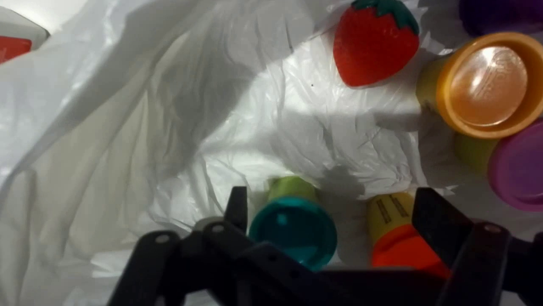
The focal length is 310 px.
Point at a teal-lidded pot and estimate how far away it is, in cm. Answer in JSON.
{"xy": [293, 224], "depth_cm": 18.1}
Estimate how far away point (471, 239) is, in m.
0.104
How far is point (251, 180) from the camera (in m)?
0.220
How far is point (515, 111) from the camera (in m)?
0.155
